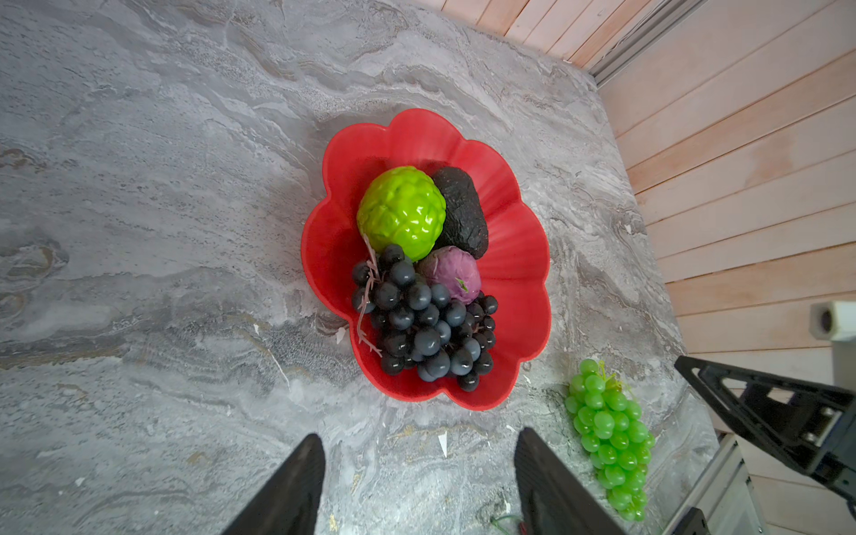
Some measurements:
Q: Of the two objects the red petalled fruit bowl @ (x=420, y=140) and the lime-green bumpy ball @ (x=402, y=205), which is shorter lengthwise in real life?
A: lime-green bumpy ball
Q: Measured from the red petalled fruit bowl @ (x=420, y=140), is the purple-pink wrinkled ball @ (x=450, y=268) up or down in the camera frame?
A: down
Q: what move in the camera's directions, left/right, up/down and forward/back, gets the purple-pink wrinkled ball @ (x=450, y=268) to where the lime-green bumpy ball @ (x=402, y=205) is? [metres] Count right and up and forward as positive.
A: (-0.038, 0.044, -0.029)
